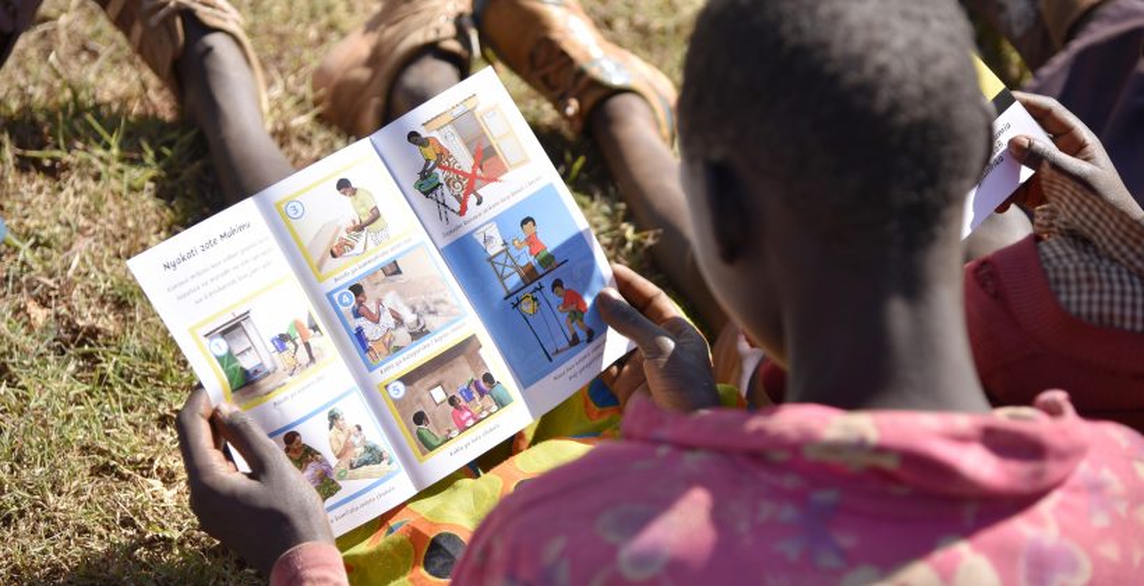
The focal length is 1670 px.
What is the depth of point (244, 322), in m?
0.982
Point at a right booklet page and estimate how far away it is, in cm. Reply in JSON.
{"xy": [504, 242], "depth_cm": 102.7}
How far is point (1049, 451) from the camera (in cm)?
72.4
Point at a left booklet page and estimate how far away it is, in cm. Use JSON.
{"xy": [274, 356], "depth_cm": 98.2}
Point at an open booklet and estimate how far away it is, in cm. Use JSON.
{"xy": [392, 300], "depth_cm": 100.9}
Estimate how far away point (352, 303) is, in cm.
100.5
